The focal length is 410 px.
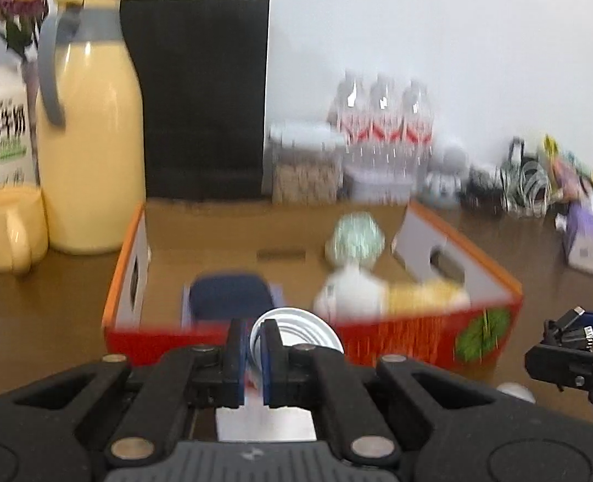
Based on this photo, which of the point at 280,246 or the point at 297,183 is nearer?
the point at 280,246

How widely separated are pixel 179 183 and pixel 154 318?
11.36 inches

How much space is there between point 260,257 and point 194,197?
183mm

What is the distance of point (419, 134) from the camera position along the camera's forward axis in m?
0.706

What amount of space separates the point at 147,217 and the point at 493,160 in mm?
735

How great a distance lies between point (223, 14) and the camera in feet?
1.670

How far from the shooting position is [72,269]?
0.420 m

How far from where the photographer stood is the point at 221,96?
0.558 metres

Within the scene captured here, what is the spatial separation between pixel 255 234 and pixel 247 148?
0.176 metres

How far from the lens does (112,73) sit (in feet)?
1.344

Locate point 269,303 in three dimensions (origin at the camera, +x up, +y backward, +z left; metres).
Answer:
(-0.054, -0.351, 0.023)

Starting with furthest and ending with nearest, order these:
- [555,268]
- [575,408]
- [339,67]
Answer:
[339,67] > [555,268] > [575,408]

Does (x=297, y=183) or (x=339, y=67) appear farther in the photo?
(x=339, y=67)

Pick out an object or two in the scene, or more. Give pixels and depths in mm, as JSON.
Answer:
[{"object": "yellow jug", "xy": [90, 125], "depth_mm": 406}]

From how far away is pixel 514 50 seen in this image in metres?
0.728

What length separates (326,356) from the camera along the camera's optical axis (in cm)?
10.2

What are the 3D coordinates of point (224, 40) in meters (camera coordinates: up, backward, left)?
(0.283, -0.525, 0.097)

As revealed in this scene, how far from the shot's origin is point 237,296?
35.2cm
